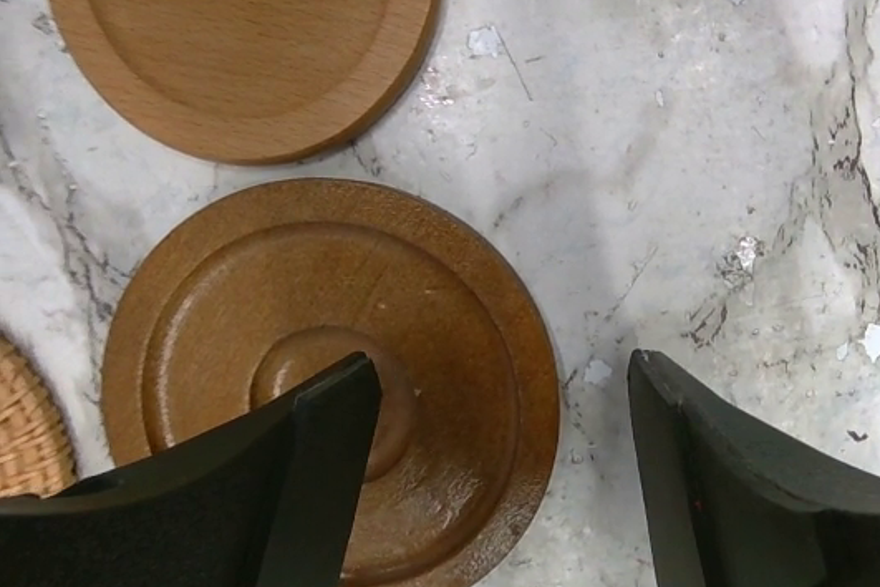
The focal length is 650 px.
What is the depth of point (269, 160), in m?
0.149
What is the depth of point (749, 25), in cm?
14.8
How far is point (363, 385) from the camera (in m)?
0.136
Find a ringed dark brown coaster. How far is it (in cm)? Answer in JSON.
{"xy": [292, 276], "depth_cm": 15.0}
